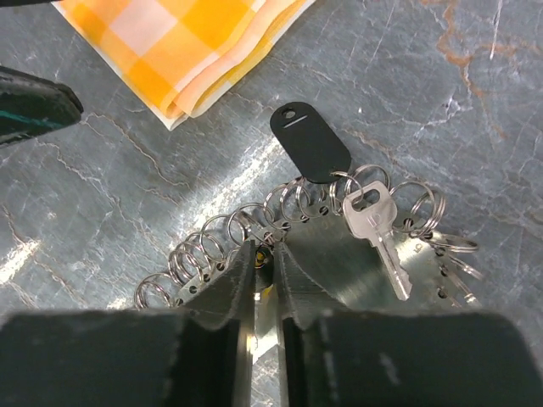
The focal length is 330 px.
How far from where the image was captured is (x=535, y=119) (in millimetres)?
135

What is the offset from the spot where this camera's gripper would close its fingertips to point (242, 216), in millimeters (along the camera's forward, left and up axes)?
(15, 12, 15)

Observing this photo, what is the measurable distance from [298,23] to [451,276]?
135 mm

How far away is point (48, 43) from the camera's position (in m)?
0.186

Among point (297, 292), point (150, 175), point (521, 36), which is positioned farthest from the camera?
point (150, 175)

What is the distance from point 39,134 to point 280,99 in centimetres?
10.1

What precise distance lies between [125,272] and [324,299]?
0.435ft

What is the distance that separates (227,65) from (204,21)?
0.084 ft

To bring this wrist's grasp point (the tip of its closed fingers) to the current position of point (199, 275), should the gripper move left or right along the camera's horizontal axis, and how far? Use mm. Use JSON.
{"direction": "left", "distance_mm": 34}

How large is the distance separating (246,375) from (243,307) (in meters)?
0.022

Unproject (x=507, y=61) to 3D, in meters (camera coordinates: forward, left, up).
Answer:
(0.137, -0.099, 0.060)

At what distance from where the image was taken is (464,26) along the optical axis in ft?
0.460

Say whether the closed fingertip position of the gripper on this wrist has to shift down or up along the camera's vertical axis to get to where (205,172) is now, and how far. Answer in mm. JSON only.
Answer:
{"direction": "up", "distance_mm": 37}

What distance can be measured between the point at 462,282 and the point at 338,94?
0.100m

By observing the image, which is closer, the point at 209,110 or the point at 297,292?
the point at 297,292

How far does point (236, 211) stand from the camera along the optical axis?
16.4 cm

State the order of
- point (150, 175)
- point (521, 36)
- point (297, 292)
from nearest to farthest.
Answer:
point (297, 292)
point (521, 36)
point (150, 175)

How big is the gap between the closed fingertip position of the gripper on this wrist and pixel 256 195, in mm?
29

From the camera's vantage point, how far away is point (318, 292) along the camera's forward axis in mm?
91

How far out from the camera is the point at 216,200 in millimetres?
166

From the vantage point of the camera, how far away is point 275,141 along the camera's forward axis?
0.522 feet

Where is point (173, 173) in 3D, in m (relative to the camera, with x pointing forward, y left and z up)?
(0.171, 0.050, 0.016)

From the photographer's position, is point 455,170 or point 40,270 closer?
point 455,170

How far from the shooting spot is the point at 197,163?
0.551ft

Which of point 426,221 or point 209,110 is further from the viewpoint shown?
point 209,110

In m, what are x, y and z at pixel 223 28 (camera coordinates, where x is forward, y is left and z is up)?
(0.156, 0.022, 0.084)

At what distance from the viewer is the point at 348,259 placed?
0.491 ft
